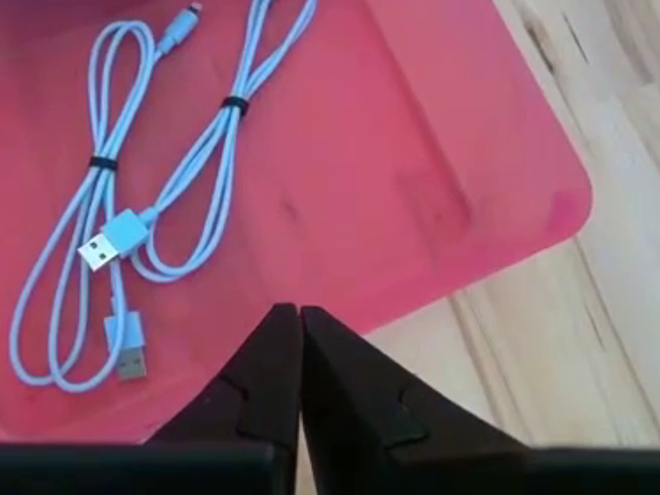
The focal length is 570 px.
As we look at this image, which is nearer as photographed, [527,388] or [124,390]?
[124,390]

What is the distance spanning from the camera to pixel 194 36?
0.848 feet

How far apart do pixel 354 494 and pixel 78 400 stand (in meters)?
0.190

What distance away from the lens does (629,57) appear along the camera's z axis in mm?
309

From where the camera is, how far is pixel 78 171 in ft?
0.780

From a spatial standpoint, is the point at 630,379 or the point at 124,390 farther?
the point at 630,379

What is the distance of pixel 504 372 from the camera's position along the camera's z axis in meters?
0.269

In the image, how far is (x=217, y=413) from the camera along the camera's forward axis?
0.065 meters

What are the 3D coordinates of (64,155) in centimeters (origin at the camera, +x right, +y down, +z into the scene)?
(-11.7, -4.0, 23.8)

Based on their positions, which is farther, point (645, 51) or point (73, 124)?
point (645, 51)

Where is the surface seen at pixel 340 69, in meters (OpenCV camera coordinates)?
(0.004, -0.084, 0.272)

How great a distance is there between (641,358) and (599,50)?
15.1 centimetres

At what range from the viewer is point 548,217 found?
253 mm

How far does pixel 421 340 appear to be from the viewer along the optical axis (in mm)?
263

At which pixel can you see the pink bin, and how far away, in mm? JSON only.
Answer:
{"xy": [509, 175], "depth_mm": 269}

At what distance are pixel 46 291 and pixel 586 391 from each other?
0.241 metres

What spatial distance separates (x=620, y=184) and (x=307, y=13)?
0.562ft

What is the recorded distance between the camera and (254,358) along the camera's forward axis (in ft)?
0.263
